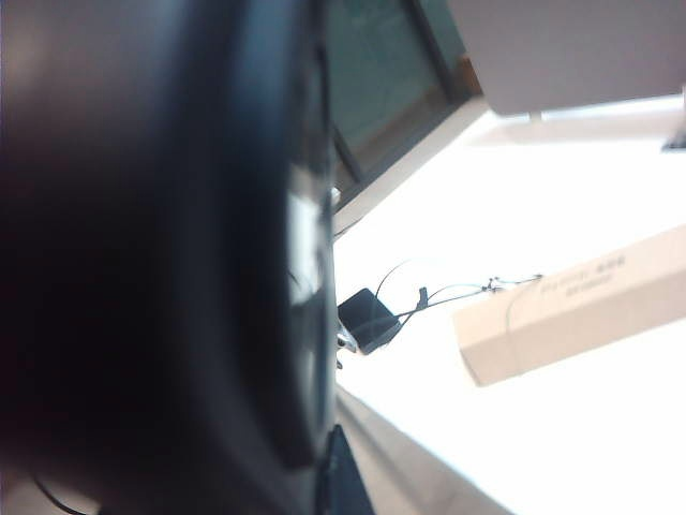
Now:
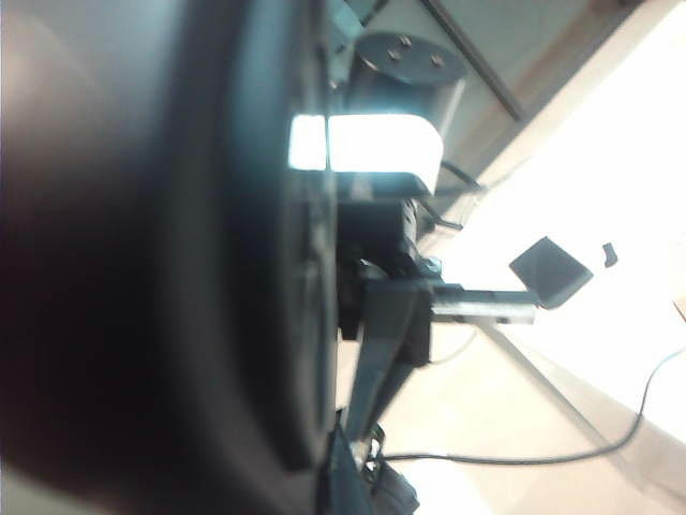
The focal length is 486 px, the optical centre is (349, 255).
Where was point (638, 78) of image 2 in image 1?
[457, 164]
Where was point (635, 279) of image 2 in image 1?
[442, 334]
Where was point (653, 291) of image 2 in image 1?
[455, 345]
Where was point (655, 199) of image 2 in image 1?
[462, 266]
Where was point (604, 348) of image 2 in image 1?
[413, 395]
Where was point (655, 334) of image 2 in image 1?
[454, 383]
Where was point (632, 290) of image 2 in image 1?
[440, 344]
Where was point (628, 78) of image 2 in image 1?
[450, 163]
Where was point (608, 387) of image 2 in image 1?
[414, 432]
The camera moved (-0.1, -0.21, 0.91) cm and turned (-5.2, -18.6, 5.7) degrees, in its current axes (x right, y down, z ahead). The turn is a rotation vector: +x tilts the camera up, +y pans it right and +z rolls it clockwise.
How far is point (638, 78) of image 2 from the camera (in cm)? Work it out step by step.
Match in image 1: (457, 164)
Lens distortion: small
Corrected for the turn = (457, 164) rotated by (5.2, 18.6, -5.7) degrees = (633, 80)
Parallax in x = 633 - 638 = -5 px, too small to triangulate
Depth by eye ≈ 91.0 cm
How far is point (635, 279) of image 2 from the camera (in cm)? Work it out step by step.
Match in image 1: (442, 334)
Lens distortion: small
Corrected for the turn = (442, 334) rotated by (5.2, 18.6, -5.7) degrees = (627, 277)
Parallax in x = 627 - 635 = -8 px, too small to triangulate
Depth by eye ≈ 57.3 cm
